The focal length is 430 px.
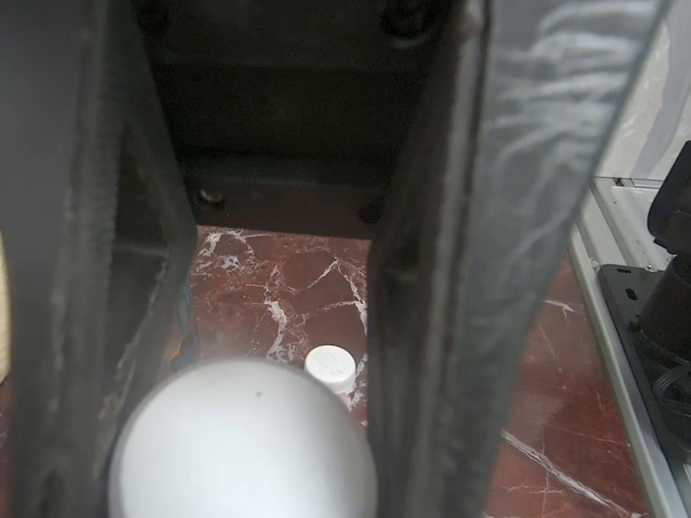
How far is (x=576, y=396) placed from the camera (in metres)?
0.36

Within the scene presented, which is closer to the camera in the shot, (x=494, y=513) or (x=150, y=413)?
(x=150, y=413)

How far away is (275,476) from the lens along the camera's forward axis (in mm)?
59

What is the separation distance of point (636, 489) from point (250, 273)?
0.34 meters

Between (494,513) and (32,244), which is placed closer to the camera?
(32,244)

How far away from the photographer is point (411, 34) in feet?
0.23

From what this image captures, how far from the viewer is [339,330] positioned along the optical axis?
1.297 ft

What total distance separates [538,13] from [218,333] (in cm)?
36.0

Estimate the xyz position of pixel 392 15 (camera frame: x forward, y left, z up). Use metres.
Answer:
(0.068, -0.006, 0.032)

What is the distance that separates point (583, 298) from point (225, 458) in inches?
18.13

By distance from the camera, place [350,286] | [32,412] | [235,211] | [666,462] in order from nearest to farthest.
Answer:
[32,412]
[235,211]
[666,462]
[350,286]

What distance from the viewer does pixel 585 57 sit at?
57 millimetres

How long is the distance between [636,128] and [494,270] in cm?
68.3

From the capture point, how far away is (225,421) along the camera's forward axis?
6.2cm

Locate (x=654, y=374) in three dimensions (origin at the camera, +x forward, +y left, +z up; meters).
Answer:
(0.370, -0.215, -0.081)

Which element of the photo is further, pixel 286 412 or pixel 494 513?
pixel 494 513

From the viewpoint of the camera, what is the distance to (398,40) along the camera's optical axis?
7.1 cm

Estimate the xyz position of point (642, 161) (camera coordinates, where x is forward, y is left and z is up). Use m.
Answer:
(0.662, -0.358, 0.111)

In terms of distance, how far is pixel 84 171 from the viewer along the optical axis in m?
0.05

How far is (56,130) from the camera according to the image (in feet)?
0.16

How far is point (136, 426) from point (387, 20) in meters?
0.07

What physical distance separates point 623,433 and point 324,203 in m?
0.32

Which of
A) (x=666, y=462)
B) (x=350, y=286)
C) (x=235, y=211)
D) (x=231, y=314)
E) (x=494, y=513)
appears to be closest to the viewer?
(x=235, y=211)
